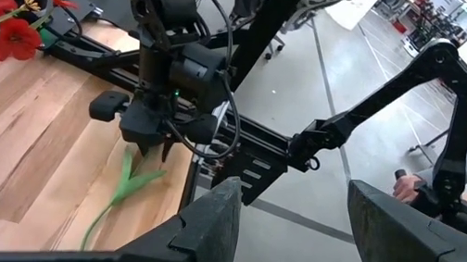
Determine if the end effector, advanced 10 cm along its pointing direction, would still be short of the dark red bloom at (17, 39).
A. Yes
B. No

A. Yes

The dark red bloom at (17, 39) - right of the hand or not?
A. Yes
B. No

B. No

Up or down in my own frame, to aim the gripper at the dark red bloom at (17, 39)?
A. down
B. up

B. up

